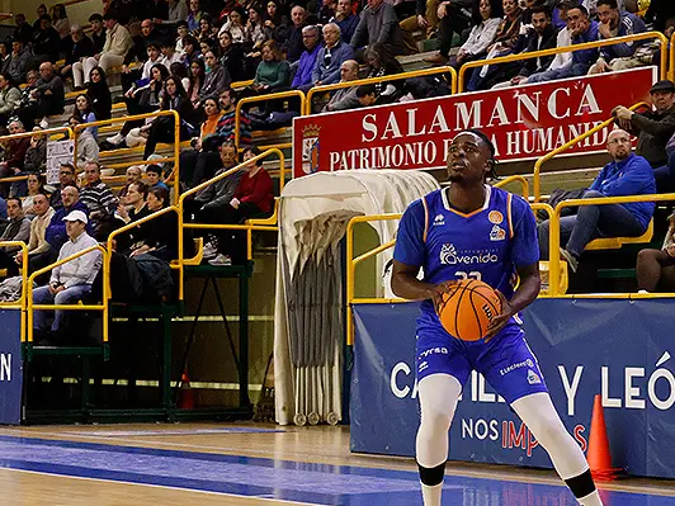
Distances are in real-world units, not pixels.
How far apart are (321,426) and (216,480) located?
6195 millimetres

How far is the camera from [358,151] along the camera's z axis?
58.3ft

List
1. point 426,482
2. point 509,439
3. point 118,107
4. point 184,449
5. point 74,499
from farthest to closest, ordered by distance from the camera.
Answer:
point 118,107
point 184,449
point 509,439
point 74,499
point 426,482

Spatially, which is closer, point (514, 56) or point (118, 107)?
point (514, 56)

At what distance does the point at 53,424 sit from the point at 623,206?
25.1 feet

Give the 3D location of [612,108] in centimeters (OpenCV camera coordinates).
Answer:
(257, -136, 1533)

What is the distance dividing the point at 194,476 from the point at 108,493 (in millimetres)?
1426

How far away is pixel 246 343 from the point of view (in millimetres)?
19305

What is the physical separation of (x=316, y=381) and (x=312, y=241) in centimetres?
158

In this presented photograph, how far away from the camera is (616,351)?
38.5ft

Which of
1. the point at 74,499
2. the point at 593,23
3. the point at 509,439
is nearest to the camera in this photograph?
the point at 74,499

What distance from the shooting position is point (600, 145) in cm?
1543

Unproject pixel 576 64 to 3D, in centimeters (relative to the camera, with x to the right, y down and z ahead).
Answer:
(244, -193, 1667)

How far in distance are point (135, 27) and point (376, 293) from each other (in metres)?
13.2

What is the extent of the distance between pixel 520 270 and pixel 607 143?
7001 millimetres

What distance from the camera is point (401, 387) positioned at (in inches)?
527

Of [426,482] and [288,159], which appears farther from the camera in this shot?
[288,159]

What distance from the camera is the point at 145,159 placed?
71.8ft

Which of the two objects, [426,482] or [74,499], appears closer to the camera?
[426,482]

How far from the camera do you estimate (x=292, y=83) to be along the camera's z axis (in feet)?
70.9

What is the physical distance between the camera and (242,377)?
19222mm

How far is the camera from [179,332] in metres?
20.4

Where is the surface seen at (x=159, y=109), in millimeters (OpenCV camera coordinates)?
(-2549, -2050, 23286)
